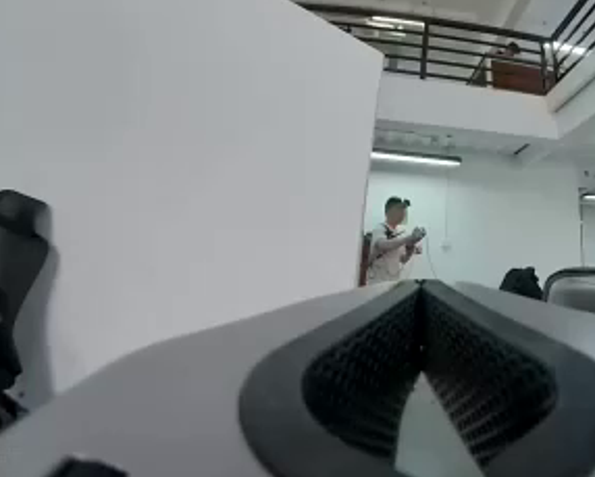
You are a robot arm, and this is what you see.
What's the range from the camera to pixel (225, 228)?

125 centimetres

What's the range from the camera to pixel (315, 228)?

117 centimetres

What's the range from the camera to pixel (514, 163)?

340 centimetres

